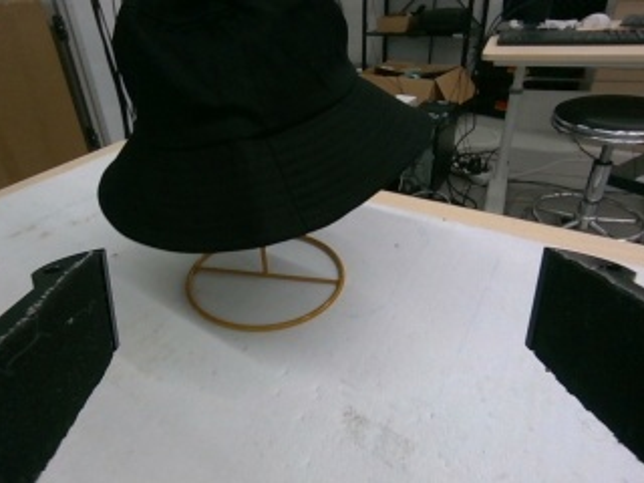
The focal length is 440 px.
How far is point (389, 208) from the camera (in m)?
0.527
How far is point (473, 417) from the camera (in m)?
0.283
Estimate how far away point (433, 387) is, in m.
0.306
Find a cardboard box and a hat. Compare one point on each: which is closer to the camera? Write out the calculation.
Cardboard box: at (429, 81), depth: about 240.2 cm
Hat: at (268, 141), depth: about 26.1 cm
Depths: 26.1 < 240.2
Closer to the camera: hat
